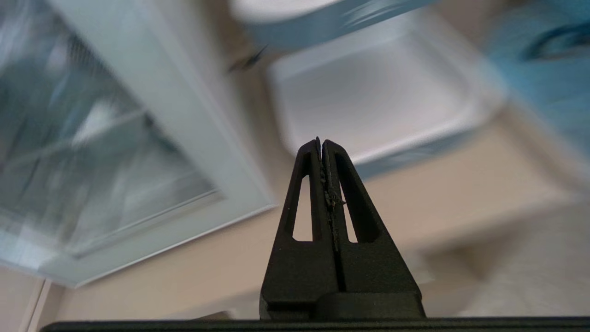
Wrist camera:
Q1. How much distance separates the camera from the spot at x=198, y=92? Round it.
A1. Maybe 13in.

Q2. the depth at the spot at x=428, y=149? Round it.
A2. The depth is 19in.

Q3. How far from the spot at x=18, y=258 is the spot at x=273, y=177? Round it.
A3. About 16in apart.

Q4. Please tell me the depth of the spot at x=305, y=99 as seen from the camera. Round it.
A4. The depth is 26in.

